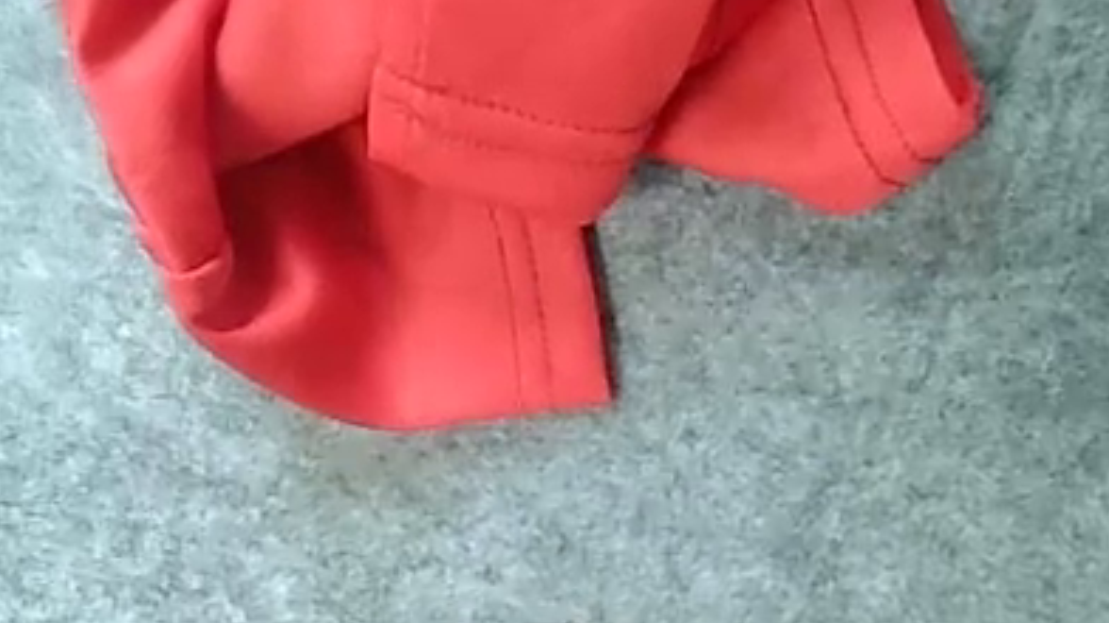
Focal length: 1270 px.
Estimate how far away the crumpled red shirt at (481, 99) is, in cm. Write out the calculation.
Real span ≈ 15.1 cm
Endpoints: (86, 99), (980, 99)
Span in the image = 980 − 86 = 894 px
Distance = focal length × real span ÷ span in the image = 1270 × 15.1 ÷ 894 = 21.5 cm
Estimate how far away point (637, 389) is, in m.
0.254
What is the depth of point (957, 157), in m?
0.238
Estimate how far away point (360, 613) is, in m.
0.272
